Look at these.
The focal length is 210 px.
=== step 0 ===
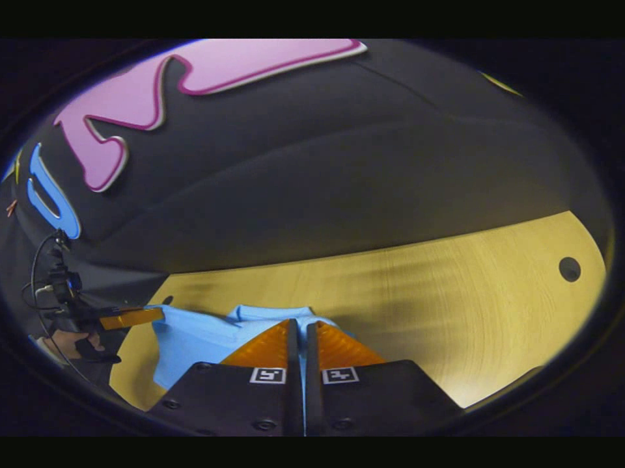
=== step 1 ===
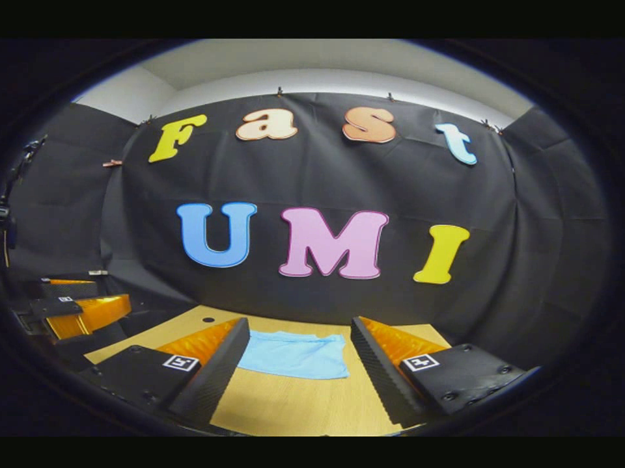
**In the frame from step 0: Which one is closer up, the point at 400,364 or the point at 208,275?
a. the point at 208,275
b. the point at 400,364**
b. the point at 400,364

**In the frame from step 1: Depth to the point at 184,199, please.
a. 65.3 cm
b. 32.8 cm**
a. 65.3 cm

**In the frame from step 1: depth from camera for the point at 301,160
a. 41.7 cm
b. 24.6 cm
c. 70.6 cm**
c. 70.6 cm

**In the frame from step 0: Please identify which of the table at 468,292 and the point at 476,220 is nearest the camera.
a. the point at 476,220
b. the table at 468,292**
b. the table at 468,292

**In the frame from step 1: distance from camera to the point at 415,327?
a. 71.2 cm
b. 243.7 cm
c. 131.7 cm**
a. 71.2 cm

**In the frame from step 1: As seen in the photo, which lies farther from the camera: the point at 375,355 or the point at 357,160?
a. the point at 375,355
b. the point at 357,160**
b. the point at 357,160

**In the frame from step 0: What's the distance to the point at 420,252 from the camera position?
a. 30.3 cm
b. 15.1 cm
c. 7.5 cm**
a. 30.3 cm

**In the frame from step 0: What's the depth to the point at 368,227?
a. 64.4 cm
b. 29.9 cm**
b. 29.9 cm

